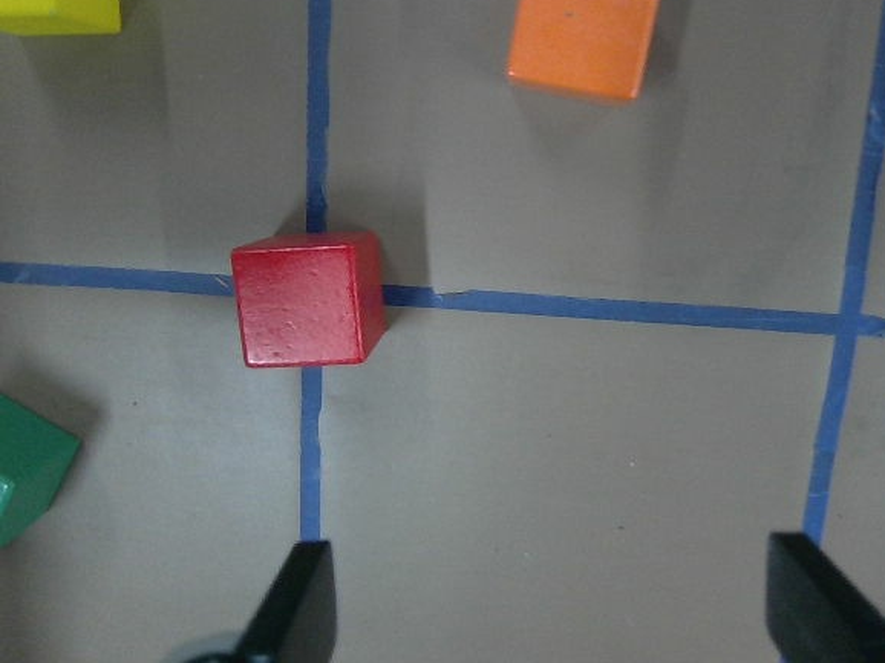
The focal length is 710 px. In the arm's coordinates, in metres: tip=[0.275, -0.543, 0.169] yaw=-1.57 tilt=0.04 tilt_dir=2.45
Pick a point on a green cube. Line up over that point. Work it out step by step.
Green cube: pixel (39, 449)
Spot straight below the gripper: (531, 370)
Gap right in the picture ≈ -0.227 m
Gap up in the picture ≈ -0.029 m
Picture right, in the arm's axes = (cos(yaw), sin(yaw)) = (cos(-1.57), sin(-1.57)) = (0.001, -1.000)
Picture up, in the arm's axes = (-sin(yaw), cos(yaw)) = (1.000, 0.001)
Move = gap right × picture right + gap up × picture up = -0.227 × (0.001, -1.000) + (-0.029) × (1.000, 0.001) = (-0.029, 0.227) m
Target = tip + move = (0.275, -0.543) + (-0.029, 0.227) = (0.246, -0.316) m
Length of the move = √((-0.029)² + 0.227²) = 0.229 m
Lined up already (within 0.02 m)? 0.229 ≥ 0.02, so no
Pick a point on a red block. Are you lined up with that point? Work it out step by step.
Red block: pixel (308, 288)
Spot straight below the gripper: (531, 370)
Gap right in the picture ≈ -0.086 m
Gap up in the picture ≈ 0.047 m
Picture right, in the arm's axes = (cos(yaw), sin(yaw)) = (cos(-1.57), sin(-1.57)) = (0.001, -1.000)
Picture up, in the arm's axes = (-sin(yaw), cos(yaw)) = (1.000, 0.001)
Move = gap right × picture right + gap up × picture up = -0.086 × (0.001, -1.000) + 0.047 × (1.000, 0.001) = (0.047, 0.086) m
Target = tip + move = (0.275, -0.543) + (0.047, 0.086) = (0.322, -0.457) m
Length of the move = √(0.047² + 0.086²) = 0.098 m
Lined up (within 0.02 m)? 0.098 ≥ 0.02, so no
